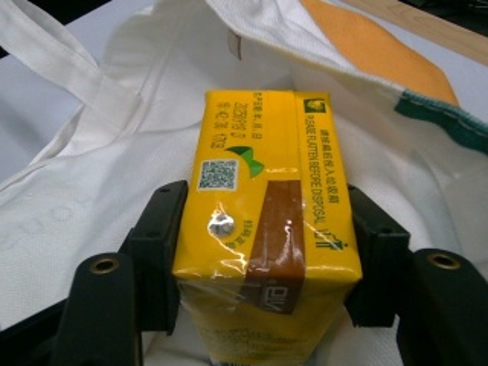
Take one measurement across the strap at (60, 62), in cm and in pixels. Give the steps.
Actual span ≈ 2.8 cm
Endpoints: (49, 78), (77, 40)
Span in pixels = sqrt((77 - 49)^2 + (78 - 40)^2) = 47 px
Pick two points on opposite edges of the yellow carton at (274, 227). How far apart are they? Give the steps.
Actual span ≈ 3.9 cm
Endpoints: (182, 227), (351, 227)
Span in pixels = 351 - 182 = 169 px
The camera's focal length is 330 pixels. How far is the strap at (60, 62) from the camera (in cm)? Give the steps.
Depth = focal length * actual span / span in pixels = 330 * 2.8 / 47 = 19.7 cm
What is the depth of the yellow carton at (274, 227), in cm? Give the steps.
Depth = focal length * actual span / span in pixels = 330 * 3.9 / 169 = 7.6 cm
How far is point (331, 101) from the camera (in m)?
0.111
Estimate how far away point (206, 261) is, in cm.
7.4
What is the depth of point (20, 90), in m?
0.263
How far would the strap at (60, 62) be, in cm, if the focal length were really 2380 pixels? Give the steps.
Depth = focal length * actual span / span in pixels = 2380 * 2.8 / 47 = 141.8 cm
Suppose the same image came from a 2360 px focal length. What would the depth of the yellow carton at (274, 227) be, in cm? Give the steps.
Depth = focal length * actual span / span in pixels = 2360 * 3.9 / 169 = 54.5 cm
